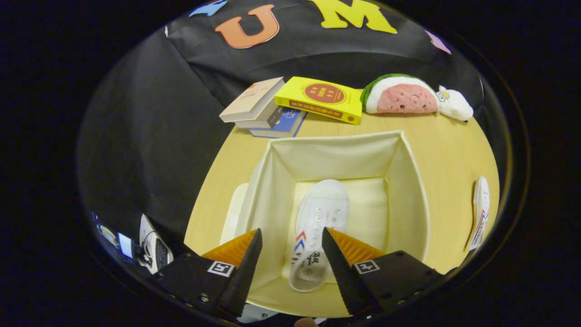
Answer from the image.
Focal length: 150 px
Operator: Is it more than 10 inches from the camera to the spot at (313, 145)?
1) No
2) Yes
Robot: 1) No
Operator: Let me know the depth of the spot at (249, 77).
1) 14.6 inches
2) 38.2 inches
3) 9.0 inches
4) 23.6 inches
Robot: 4) 23.6 inches
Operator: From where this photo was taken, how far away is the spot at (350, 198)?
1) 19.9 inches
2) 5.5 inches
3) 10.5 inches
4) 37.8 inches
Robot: 3) 10.5 inches
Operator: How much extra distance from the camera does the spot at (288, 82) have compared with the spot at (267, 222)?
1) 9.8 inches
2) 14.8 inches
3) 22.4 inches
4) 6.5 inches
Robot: 1) 9.8 inches
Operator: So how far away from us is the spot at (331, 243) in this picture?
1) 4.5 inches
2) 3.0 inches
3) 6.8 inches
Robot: 1) 4.5 inches
